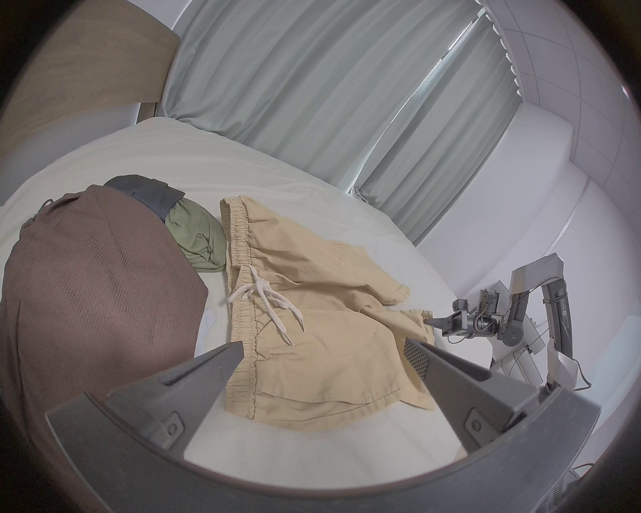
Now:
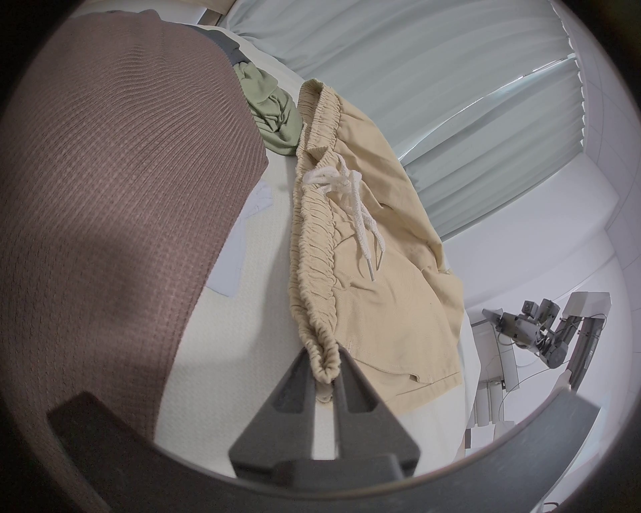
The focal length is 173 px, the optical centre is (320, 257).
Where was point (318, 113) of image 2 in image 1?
[233, 232]
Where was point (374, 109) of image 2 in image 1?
[314, 149]
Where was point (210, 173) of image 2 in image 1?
[177, 331]
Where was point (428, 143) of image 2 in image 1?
[373, 161]
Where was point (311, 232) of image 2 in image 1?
[237, 334]
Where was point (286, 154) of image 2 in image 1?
[222, 270]
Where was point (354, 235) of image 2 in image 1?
[271, 320]
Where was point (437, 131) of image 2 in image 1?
[377, 148]
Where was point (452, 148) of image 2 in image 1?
[396, 156]
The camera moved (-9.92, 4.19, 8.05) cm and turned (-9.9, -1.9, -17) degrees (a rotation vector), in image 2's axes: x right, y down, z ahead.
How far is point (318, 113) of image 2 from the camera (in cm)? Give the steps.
In image 1: (233, 232)
Lens distortion: too large to triangulate
Depth by eye ≈ 15.4 cm
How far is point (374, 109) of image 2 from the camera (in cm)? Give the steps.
In image 1: (314, 149)
Lens distortion: too large to triangulate
Depth by eye ≈ 84.4 cm
